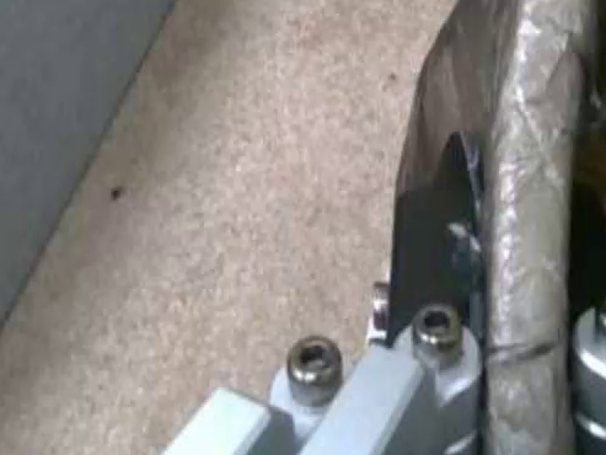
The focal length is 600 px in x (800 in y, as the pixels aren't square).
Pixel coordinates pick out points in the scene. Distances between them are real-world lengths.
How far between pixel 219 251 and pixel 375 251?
0.389 ft

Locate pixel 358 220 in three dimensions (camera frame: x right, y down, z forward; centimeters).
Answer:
(4.3, -0.4, 45.0)

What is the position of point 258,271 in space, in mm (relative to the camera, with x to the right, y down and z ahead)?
(-29, 23, 454)

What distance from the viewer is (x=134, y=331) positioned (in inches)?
17.88

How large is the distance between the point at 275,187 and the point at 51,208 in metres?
0.172

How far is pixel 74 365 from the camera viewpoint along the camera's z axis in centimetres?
45.1

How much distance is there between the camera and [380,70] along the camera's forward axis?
511 millimetres

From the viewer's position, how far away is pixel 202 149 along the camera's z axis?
20.35 inches

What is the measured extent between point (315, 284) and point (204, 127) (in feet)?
0.522

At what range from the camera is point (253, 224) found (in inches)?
18.64

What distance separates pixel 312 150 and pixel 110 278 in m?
0.167

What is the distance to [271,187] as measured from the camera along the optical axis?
0.485 meters

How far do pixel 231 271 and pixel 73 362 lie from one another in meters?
0.116

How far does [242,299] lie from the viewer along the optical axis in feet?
1.463

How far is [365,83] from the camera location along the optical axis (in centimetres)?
51.0

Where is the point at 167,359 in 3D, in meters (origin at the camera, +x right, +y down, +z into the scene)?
(-0.089, 0.067, 0.438)

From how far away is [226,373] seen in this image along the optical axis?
0.423 meters

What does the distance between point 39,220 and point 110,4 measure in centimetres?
14.2
